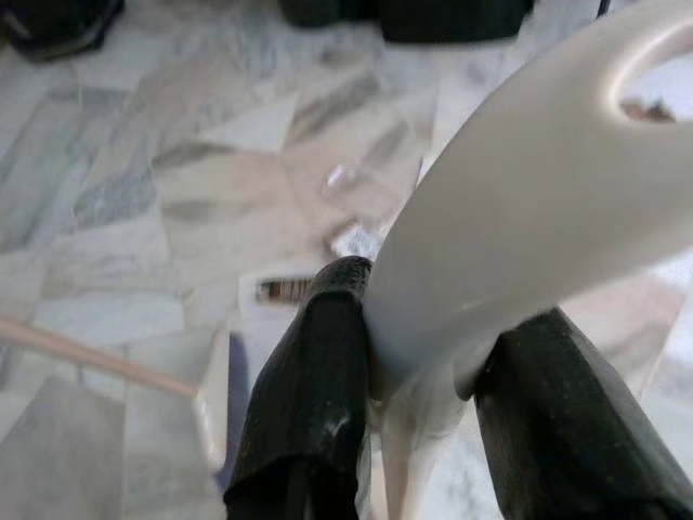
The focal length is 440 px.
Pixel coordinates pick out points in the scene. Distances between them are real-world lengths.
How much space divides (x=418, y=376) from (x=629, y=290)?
2.761 feet

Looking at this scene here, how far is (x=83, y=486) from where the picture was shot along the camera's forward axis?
82.7cm

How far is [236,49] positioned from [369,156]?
0.549 meters

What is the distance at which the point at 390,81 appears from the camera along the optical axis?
1.054m

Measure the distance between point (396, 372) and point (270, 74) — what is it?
1.189m

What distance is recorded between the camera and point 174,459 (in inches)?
31.77

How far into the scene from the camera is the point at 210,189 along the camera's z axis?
100.1 centimetres

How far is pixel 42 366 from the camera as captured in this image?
2.955ft

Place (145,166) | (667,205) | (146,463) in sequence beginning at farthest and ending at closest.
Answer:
(145,166) > (146,463) > (667,205)

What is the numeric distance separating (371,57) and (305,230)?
19.85 inches

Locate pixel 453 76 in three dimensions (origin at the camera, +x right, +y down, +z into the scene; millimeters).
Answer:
(251, -418, 1027)

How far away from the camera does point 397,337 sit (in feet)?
0.221

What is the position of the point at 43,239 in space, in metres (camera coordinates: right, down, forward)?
(-0.710, -0.034, 1.025)

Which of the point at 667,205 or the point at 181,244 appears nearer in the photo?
the point at 667,205

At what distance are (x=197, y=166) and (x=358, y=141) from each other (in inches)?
15.25

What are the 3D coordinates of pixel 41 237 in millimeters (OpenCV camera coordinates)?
(-718, -39, 1029)

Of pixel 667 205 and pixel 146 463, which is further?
pixel 146 463

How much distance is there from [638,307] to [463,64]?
2.144 feet

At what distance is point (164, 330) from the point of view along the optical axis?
2.883 feet

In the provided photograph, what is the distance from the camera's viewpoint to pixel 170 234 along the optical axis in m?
0.967

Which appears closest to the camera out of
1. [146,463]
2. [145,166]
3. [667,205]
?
[667,205]

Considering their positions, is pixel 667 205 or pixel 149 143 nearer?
pixel 667 205

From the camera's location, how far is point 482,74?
1015mm
